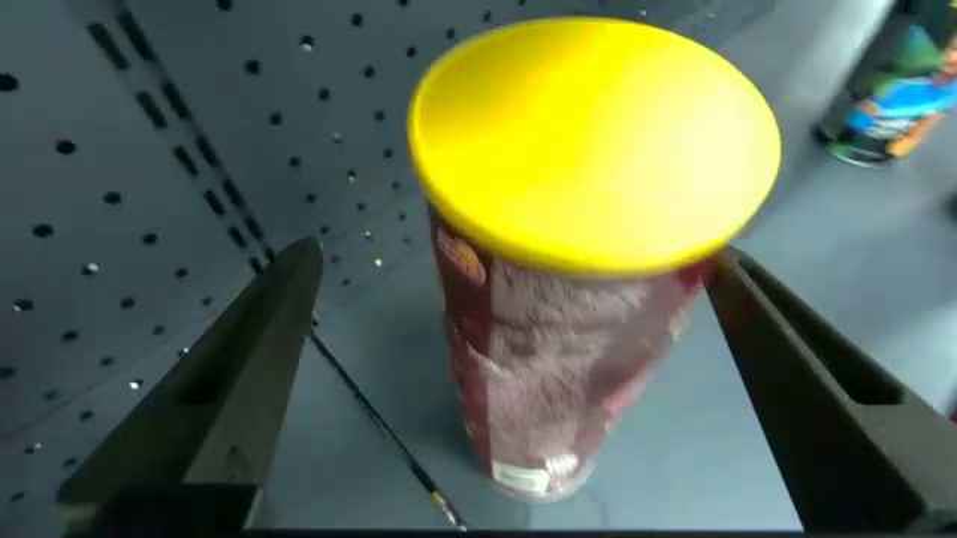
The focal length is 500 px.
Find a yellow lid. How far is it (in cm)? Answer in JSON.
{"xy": [595, 136], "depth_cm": 9.9}
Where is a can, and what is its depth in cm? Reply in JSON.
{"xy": [565, 111], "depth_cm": 10.3}
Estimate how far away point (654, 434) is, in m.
0.26
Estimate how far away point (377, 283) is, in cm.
32.8
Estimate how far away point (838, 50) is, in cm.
48.4
